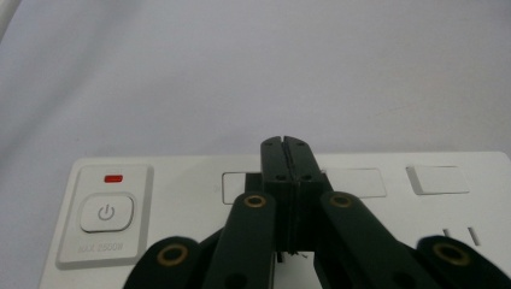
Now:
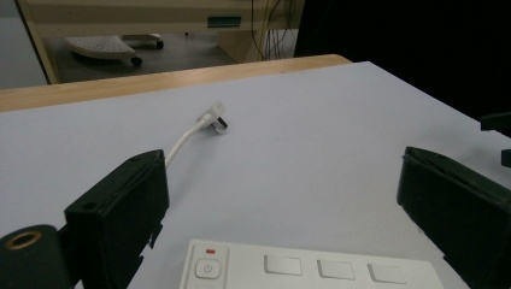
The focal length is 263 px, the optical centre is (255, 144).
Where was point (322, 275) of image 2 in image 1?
hidden
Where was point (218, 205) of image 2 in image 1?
[147, 93]
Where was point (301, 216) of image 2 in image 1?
[290, 98]
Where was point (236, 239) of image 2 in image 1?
[180, 145]
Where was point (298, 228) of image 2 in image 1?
[285, 117]
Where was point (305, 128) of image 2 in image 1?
out of view
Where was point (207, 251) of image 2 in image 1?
[107, 178]
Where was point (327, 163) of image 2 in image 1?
[329, 13]
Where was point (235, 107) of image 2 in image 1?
out of view
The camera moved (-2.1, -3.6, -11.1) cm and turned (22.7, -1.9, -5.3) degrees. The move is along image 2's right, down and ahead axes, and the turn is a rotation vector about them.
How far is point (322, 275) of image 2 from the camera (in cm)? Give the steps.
In image 1: hidden, so can't triangulate
Depth ≈ 20.5 cm
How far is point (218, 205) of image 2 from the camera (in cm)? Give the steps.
In image 1: (147, 93)
Lens distortion: small
With the camera's turn undone = (147, 93) rotated by (-22.7, 1.9, 5.3) degrees = (158, 189)
Shift in x = 158 − 218 = -60 px
Pixels from centre = 158 − 255 = -97 px
Depth = (focal length × move right − pixels from centre × move ahead) / shift = (263 × (-2.1) − (-97) × (-11.1)) / (-60) = (-552.3 − 1076.7) / (-60) = -1629 / (-60) = 27.1 cm
